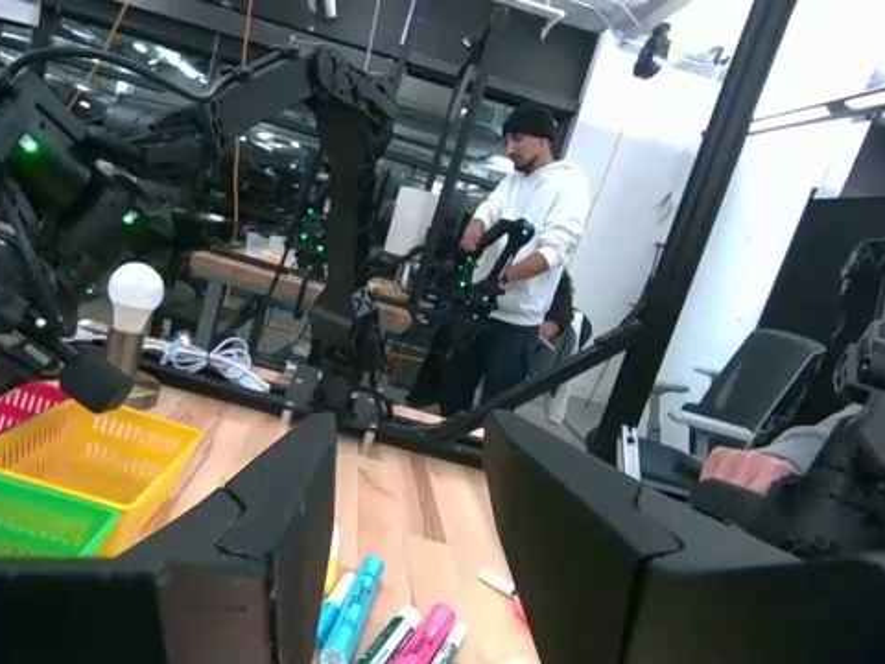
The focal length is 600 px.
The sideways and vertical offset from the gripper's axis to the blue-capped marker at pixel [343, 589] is 1.0 in left and 10.5 in down.
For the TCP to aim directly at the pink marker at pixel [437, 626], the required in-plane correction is 1.6 in right and 10.6 in down.
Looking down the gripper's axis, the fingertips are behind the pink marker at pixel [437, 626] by 8.6 in.
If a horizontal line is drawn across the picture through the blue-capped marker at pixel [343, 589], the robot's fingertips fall above it.
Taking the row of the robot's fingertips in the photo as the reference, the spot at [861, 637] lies below it.
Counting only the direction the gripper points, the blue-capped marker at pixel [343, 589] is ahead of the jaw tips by 9.8 in.
